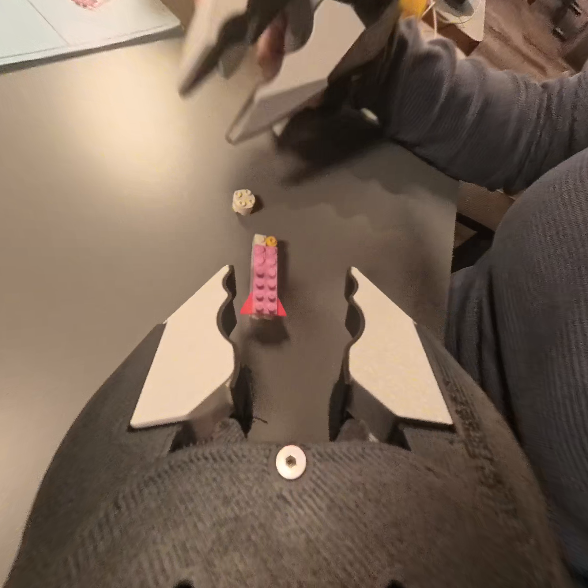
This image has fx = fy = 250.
The surface at [468, 303] is how far from the camera?
(A) 7 cm
(B) 14 cm
(C) 25 cm

C

The surface at [49, 349] is how far from the camera?
(A) 13 cm
(B) 9 cm

A

The surface at [223, 184] is how far from the camera?
(A) 41 cm
(B) 19 cm
(C) 9 cm

B

The surface at [269, 181] is how far from the camera?
(A) 12 cm
(B) 21 cm

B

The surface at [238, 180] is how far from the camera?
(A) 20 cm
(B) 33 cm
(C) 12 cm
(D) 7 cm

A

The surface at [364, 424] is how far from the camera?
(A) 4 cm
(B) 7 cm

B

In this picture, how far from the camera is the surface at [108, 27]?
(A) 38 cm
(B) 75 cm
(C) 146 cm
(D) 19 cm

D

Any idea how far the surface at [49, 349] is from the surface at [269, 181]?
(A) 30 cm
(B) 18 cm
(C) 50 cm

B

